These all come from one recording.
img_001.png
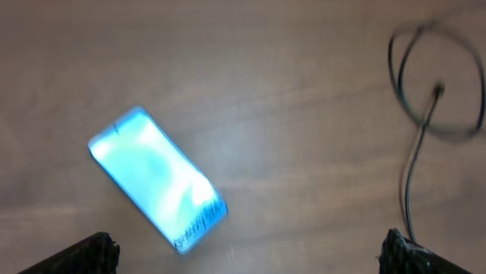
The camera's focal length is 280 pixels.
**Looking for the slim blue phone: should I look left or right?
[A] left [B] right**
A

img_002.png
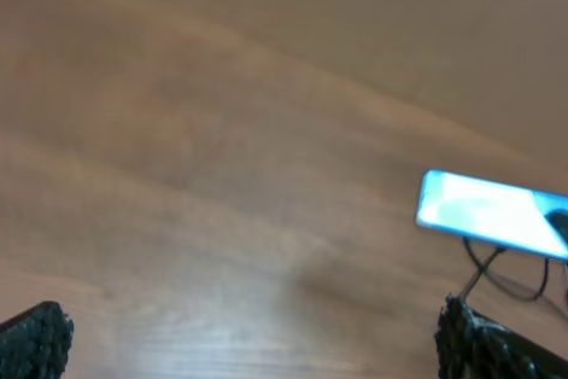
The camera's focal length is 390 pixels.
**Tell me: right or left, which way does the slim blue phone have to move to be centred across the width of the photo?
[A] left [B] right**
A

